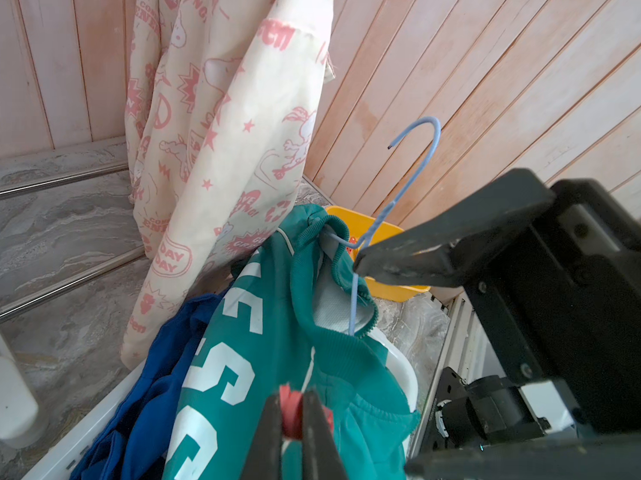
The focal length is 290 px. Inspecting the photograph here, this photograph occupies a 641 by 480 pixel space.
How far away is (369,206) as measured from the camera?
0.76 meters

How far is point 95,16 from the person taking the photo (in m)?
0.40

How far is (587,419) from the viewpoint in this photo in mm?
123

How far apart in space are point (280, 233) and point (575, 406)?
0.830 ft

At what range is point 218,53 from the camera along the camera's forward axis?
167mm

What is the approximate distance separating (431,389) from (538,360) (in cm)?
44.8

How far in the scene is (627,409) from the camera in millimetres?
114

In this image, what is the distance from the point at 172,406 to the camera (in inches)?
8.33

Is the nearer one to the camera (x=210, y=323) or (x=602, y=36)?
(x=210, y=323)

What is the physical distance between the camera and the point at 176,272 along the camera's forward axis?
8.56 inches

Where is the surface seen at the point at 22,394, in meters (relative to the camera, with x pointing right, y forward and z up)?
(-0.272, 0.235, -0.132)

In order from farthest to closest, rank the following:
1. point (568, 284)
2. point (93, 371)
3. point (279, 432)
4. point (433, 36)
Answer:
1. point (433, 36)
2. point (93, 371)
3. point (568, 284)
4. point (279, 432)

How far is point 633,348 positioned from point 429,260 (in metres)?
0.07

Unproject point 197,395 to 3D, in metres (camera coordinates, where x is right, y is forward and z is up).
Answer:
(-0.091, 0.203, -0.108)

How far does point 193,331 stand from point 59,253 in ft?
0.84

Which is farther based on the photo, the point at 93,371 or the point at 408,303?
the point at 408,303

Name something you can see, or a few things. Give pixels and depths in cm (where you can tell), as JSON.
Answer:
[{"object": "pale blue wire hanger", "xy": [390, 207]}, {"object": "blue jacket", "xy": [150, 392], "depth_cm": 22.6}]

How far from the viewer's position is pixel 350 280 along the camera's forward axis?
293mm
